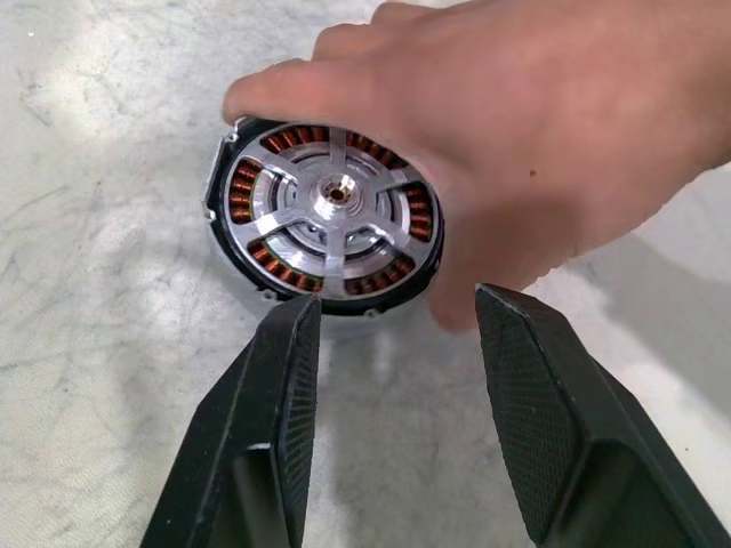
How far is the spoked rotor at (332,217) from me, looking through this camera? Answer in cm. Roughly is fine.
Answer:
Maybe 14 cm.
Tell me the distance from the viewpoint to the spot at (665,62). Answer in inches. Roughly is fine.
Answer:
Roughly 3 in from the viewpoint.
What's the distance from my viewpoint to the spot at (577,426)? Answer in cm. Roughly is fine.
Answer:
I'd estimate 6 cm.
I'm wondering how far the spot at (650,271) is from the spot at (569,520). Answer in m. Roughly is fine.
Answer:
approx 0.17 m
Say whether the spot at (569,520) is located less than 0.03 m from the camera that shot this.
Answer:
nope
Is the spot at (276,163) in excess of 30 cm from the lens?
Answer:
nope
